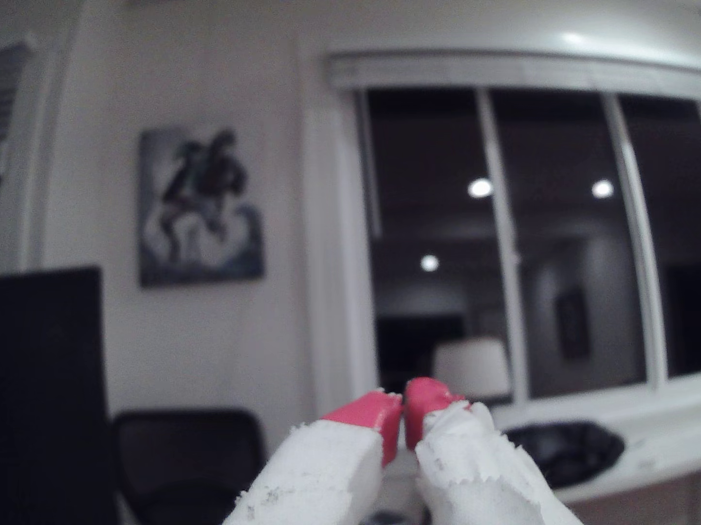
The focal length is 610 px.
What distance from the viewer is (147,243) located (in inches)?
80.13

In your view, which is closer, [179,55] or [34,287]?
[34,287]

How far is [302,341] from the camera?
1.89m

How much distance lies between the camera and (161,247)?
2026 mm

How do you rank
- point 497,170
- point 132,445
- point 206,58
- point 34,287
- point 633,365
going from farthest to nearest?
point 206,58, point 497,170, point 633,365, point 132,445, point 34,287

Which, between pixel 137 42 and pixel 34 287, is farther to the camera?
pixel 137 42

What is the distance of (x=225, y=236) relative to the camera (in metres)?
2.00

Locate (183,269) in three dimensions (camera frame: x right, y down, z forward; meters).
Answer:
(-0.569, 0.023, 1.997)

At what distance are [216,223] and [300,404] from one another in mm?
676

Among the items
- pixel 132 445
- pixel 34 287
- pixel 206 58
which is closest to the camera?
pixel 34 287

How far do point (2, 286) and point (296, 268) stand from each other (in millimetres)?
1210

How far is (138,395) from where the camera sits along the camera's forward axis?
6.294 feet

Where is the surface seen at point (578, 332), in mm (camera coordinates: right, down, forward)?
(716, 219, 1768)

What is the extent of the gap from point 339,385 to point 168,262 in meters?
0.73

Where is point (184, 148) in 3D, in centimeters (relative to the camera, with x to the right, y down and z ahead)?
(-60.8, -42.0, 210.4)

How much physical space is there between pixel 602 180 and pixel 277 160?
1122 mm

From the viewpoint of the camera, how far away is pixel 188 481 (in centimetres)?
104.8

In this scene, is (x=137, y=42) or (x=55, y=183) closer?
(x=55, y=183)

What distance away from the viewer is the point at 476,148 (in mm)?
1956

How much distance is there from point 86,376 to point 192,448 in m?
0.37

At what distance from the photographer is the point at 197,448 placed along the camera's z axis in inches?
41.74

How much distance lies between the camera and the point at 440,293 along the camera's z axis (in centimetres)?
185.8

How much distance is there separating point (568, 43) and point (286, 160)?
1.13 metres
